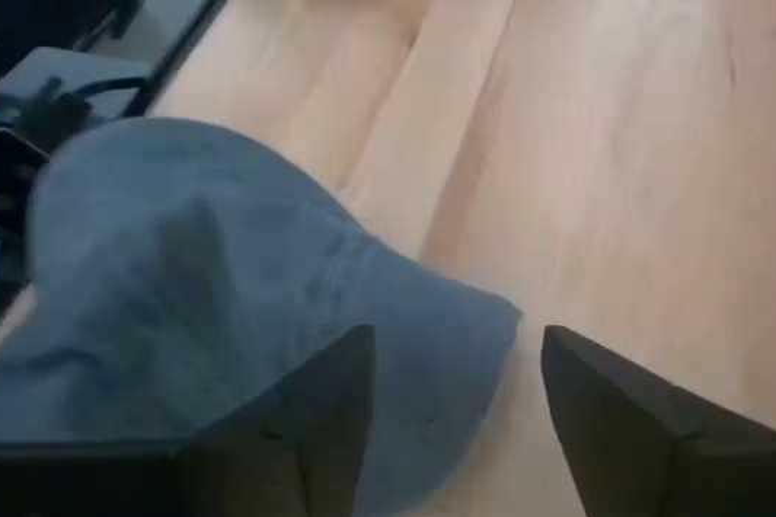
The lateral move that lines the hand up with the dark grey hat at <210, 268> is 0.08 m to the left.
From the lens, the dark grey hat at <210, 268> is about 0.16 m away.
